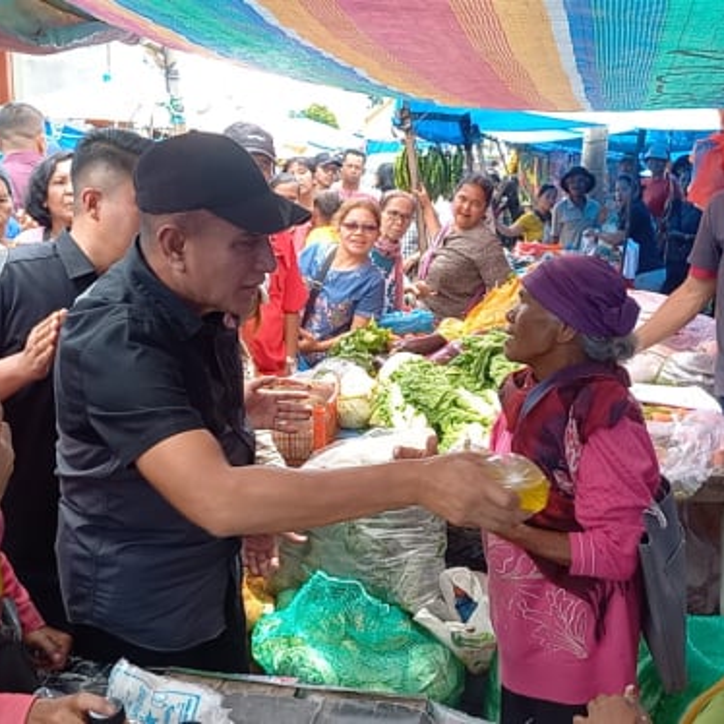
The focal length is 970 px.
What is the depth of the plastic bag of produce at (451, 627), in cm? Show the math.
Opposite edges: (468, 569), (468, 670)
Real size ~ 33.2 cm
Size in the image = 670 - 569 = 101 px
Distance = focal length * real size / size in the image = 970 * 33.2 / 101 = 318.9 cm
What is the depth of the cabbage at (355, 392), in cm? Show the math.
Opposite edges: (359, 366), (350, 429)
Real size ~ 28.5 cm
Size in the image = sqrt((359 - 350)**2 + (429 - 366)**2) = 64 px
Distance = focal length * real size / size in the image = 970 * 28.5 / 64 = 432.0 cm
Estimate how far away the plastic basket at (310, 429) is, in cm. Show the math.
Opposite edges: (336, 386), (284, 463)
Real size ~ 37.4 cm
Size in the image = sqrt((336 - 284)**2 + (463 - 386)**2) = 93 px
Distance = focal length * real size / size in the image = 970 * 37.4 / 93 = 390.1 cm
